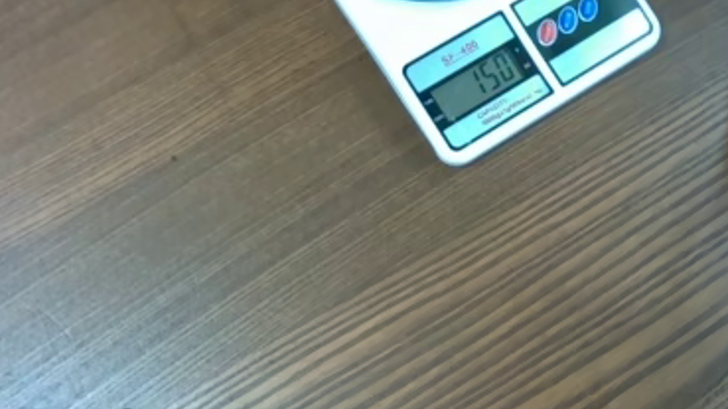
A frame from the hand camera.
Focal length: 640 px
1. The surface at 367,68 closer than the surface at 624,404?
no
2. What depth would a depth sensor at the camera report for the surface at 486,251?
about 0.345 m
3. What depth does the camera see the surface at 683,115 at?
about 0.353 m
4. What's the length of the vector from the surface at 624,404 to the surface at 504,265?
about 0.097 m
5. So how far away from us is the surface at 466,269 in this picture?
about 0.343 m
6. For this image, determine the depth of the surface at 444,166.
about 0.357 m
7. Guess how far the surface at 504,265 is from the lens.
about 0.342 m
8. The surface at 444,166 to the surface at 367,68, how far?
about 0.073 m
